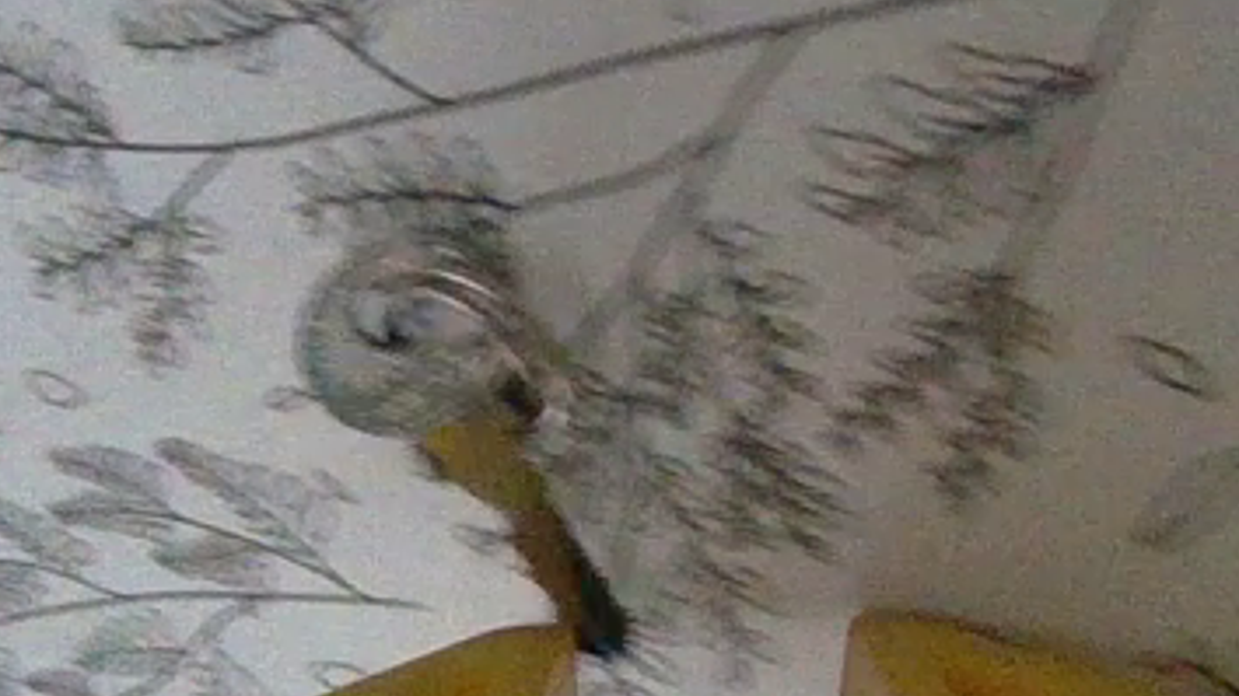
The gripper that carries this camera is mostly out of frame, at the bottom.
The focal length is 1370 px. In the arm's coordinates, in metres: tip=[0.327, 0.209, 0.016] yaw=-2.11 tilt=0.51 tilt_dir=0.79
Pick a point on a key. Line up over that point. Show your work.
Key: pixel (449, 403)
Going straight down, the gripper lands at: (748, 657)
Offset right in the image ≈ -0.024 m
Offset up in the image ≈ 0.015 m
Image right, in the arm's axes = (cos(yaw), sin(yaw)) = (cos(-2.11), sin(-2.11)) = (-0.513, -0.858)
Image up, in the arm's axes = (-sin(yaw), cos(yaw)) = (0.858, -0.513)
Move = offset right × image right + offset up × image up = -0.024 × (-0.513, -0.858) + 0.015 × (0.858, -0.513) = (0.025, 0.013) m
New position = tip + move = (0.327, 0.209) + (0.025, 0.013) = (0.352, 0.222) m
Distance to move = √(0.025² + 0.013²) = 0.028 m
Already lined up (within 0.02 m)? 0.028 ≥ 0.02, so no
